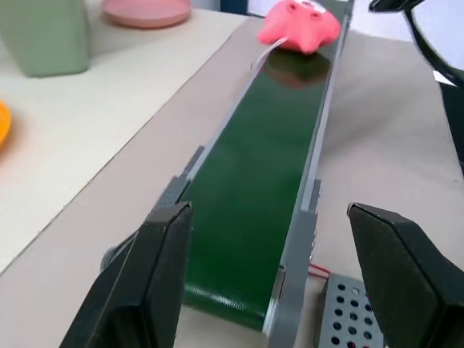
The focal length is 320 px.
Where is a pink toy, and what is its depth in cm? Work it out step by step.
Pixel: (302, 22)
Edges: (267, 16), (338, 35)
Apparent size = √((338 - 267)² + (35 - 16)²) = 73 px
Physical size ≈ 9.4 cm
Distance from the camera = focal length × physical size / apparent size = 320 × 9.4 / 73 = 41.2 cm
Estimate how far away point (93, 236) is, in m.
0.278
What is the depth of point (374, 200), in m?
0.318
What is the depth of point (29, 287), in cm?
24.0
